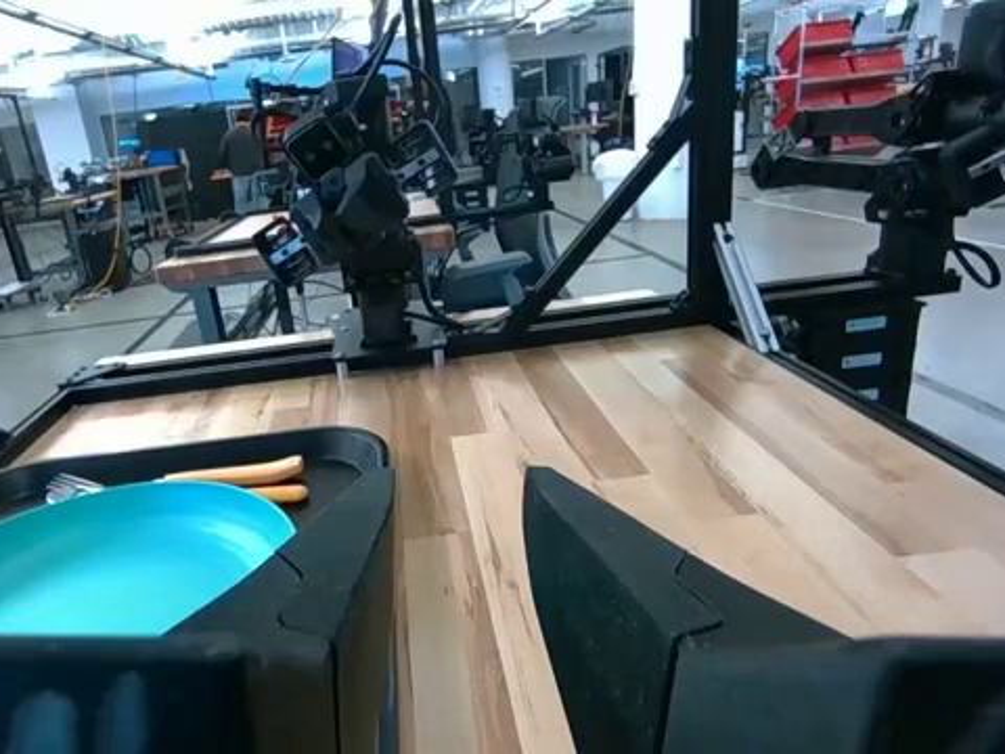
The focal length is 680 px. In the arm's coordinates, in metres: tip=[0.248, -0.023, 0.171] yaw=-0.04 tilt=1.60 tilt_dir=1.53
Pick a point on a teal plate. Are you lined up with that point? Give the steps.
Teal plate: pixel (105, 564)
Spot straight below the gripper: below the picture
Offset right in the picture ≈ -0.231 m
Offset up in the picture ≈ 0.279 m
Picture right, in the arm's axes = (cos(yaw), sin(yaw)) = (cos(-0.04), sin(-0.04)) = (0.999, -0.040)
Picture up, in the arm's axes = (-sin(yaw), cos(yaw)) = (0.040, 0.999)
Move = offset right × picture right + offset up × picture up = -0.231 × (0.999, -0.040) + 0.279 × (0.040, 0.999) = (-0.220, 0.288) m
Goal = tip + move = (0.248, -0.023) + (-0.220, 0.288) = (0.028, 0.265) m
Distance to move = √((-0.220)² + 0.288²) = 0.362 m
Lined up (within 0.02 m)? 0.362 ≥ 0.02, so no
